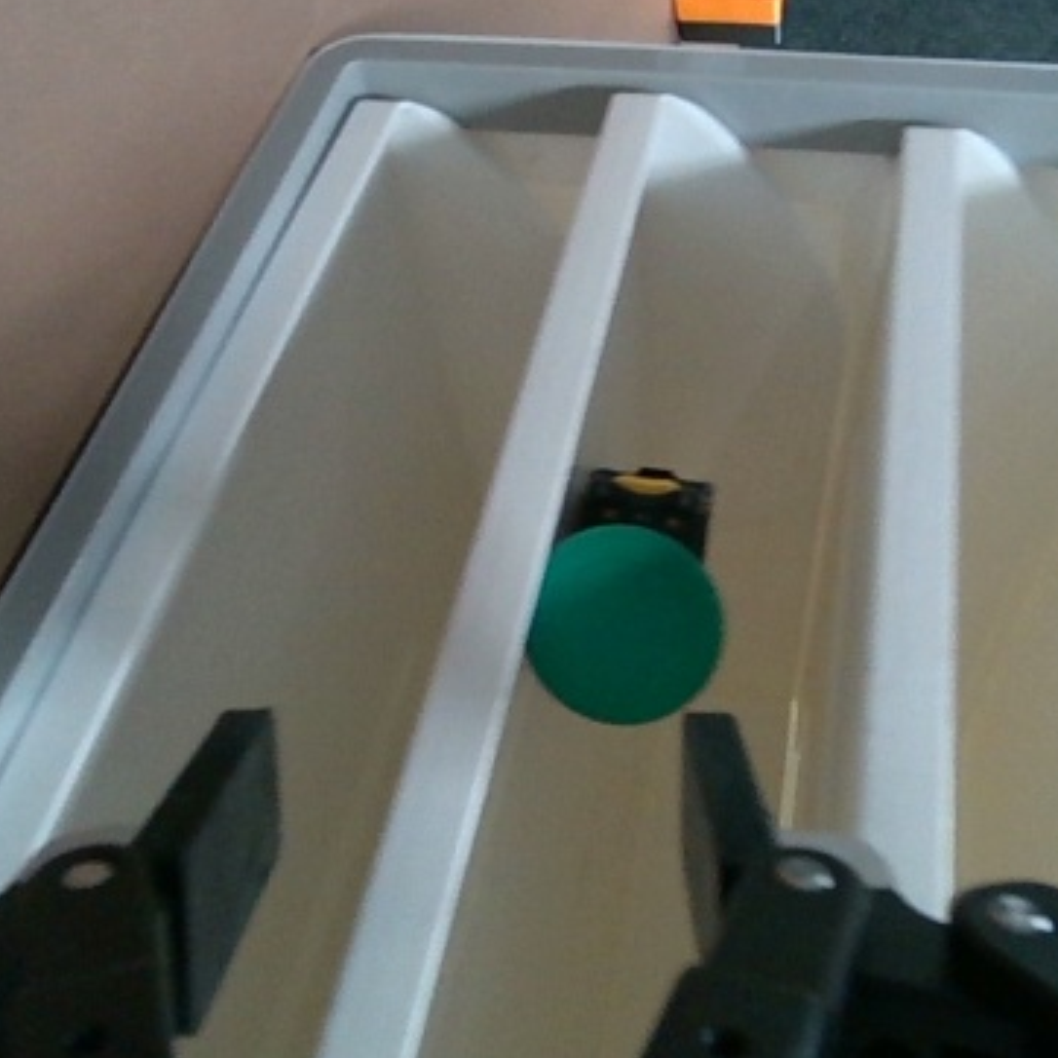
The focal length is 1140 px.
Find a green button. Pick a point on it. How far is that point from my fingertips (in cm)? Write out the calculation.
Where the fingertips would meet: at (478, 803), depth ≈ 16.4 cm
Green button: at (629, 612), depth ≈ 21.0 cm
Forward = object depth − fingertip depth = 21.0 − 16.4 = 4.6 cm
Right of the fingertips ≈ 2.5 cm
Down from the fingertips ≈ -1.8 cm
Distance = √(forward² + right² + down²) = √(4.6² + 2.5² + (-1.8)²) = 5.5 cm
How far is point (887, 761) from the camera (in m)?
0.17
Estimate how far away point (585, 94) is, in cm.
27.5
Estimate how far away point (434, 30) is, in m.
0.37
